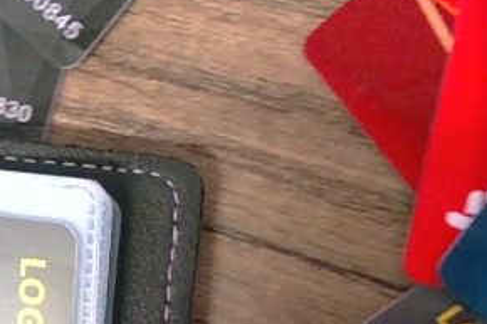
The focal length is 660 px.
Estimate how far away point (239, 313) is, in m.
0.103
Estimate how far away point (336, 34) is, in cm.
9.6
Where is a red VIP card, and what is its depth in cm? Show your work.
Pixel: (378, 51)
Endpoints: (336, 12), (450, 40)
Apparent size = sqrt((450 - 336)**2 + (40 - 12)**2) = 117 px
True size ~ 1.7 cm
Depth = focal length * true size / apparent size = 660 * 1.7 / 117 = 9.6 cm
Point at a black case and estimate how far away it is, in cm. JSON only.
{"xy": [153, 192], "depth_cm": 9.8}
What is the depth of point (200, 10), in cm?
9.9
